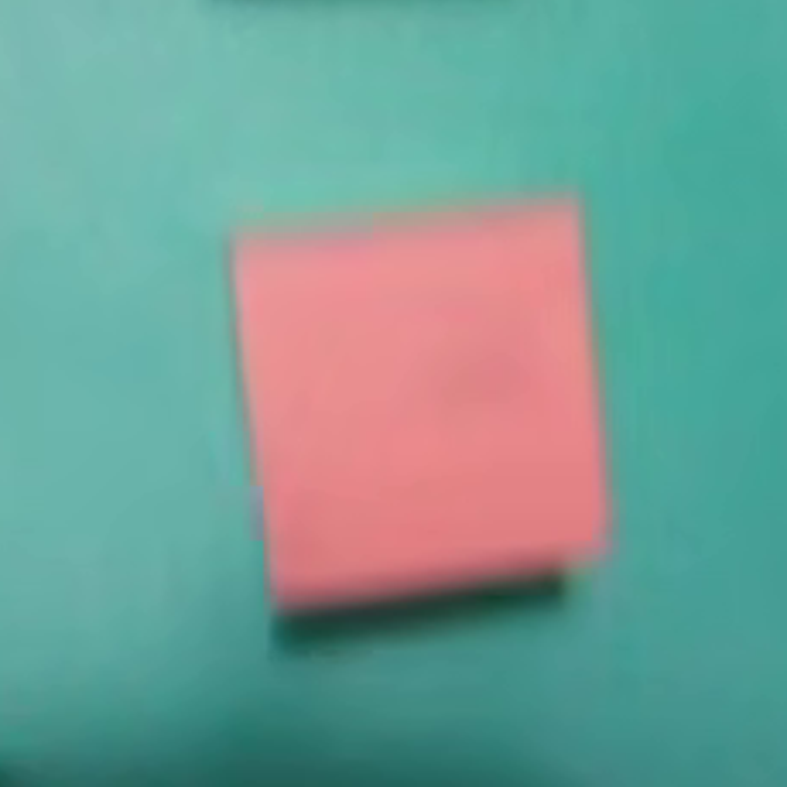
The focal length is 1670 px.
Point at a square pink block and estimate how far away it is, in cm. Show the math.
Location: (419, 357)
Edges: (403, 221), (444, 589)
Size in the image = √((444 − 403)² + (589 − 221)²) = 370 px
Physical size ≈ 3.2 cm
Distance from the camera = focal length × physical size ÷ size in the image = 1670 × 3.2 ÷ 370 = 14.4 cm
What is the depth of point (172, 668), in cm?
17.1
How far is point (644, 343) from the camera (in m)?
0.177
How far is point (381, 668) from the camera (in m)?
0.175
